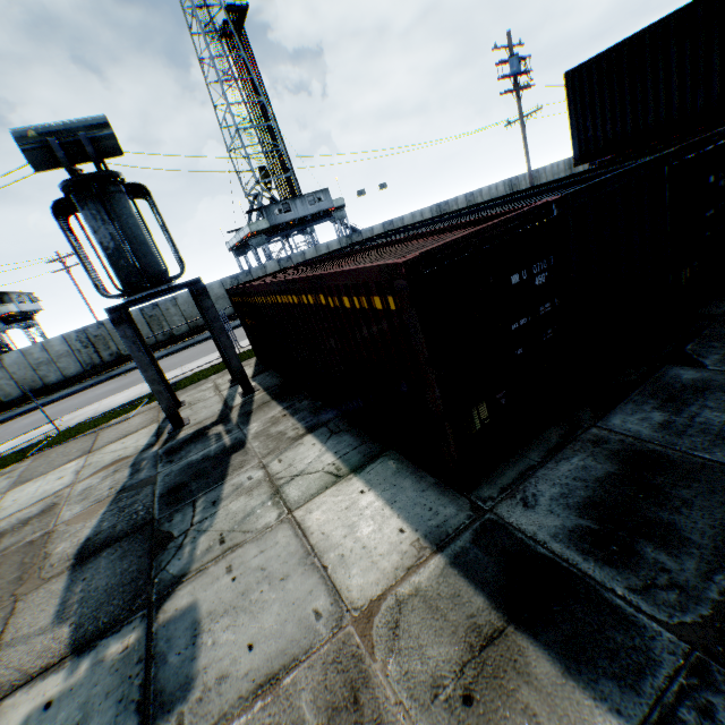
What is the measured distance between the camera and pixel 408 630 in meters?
3.33

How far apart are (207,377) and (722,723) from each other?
15441mm

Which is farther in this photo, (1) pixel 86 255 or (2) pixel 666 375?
(1) pixel 86 255

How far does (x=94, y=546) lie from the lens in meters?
6.22

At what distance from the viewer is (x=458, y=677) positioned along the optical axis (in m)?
2.88

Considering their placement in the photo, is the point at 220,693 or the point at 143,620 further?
the point at 143,620

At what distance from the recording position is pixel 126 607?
4.70 metres

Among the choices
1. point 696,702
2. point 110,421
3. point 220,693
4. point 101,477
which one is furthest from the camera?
point 110,421

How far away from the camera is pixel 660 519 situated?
3521 millimetres

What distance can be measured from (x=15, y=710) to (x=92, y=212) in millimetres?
9061

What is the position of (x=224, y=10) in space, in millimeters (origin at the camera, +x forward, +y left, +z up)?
(33031, 12542, 32051)

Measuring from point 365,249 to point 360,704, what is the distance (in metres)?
8.16

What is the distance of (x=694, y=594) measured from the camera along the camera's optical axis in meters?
2.89

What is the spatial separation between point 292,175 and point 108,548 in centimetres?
3845

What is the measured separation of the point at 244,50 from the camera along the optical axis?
1366 inches

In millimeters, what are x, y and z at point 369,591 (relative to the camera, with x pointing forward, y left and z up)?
(3805, -77, -2408)

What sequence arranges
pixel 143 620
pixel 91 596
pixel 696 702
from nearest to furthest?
pixel 696 702, pixel 143 620, pixel 91 596

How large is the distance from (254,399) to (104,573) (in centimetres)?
553

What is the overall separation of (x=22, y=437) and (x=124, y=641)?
1639cm

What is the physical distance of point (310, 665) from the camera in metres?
3.32

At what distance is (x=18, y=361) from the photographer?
23.8 metres

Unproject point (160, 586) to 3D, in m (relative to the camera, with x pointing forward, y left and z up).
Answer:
(4.86, 2.71, -3.00)

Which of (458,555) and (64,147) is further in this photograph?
(64,147)
